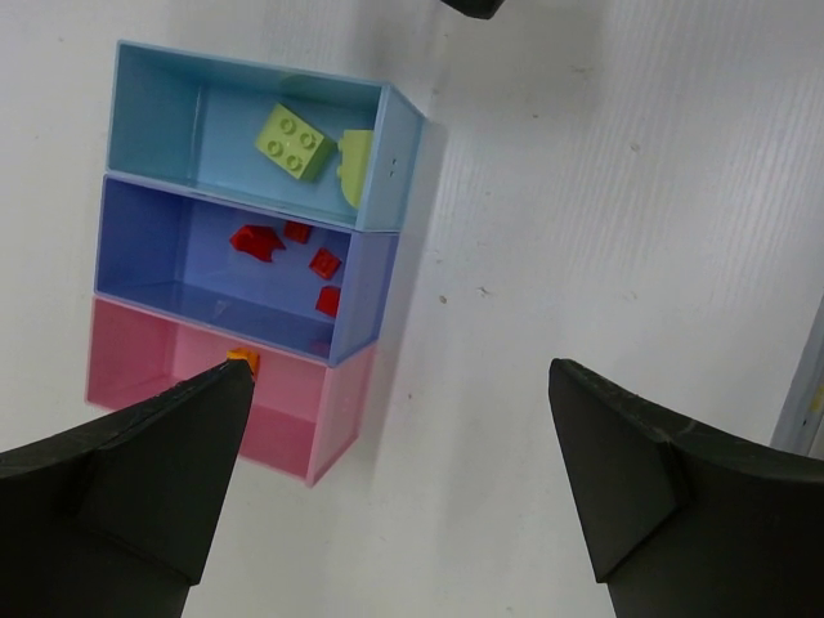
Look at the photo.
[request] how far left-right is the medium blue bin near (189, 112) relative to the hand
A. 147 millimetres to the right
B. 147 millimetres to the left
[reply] B. 147 millimetres to the left
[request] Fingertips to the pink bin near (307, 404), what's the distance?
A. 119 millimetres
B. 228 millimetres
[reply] B. 228 millimetres
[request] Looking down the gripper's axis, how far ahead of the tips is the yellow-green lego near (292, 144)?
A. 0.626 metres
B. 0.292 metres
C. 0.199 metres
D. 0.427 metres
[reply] C. 0.199 metres
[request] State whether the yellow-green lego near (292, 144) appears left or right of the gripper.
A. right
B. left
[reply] B. left
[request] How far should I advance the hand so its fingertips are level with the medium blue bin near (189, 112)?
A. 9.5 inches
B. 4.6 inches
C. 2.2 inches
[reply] A. 9.5 inches
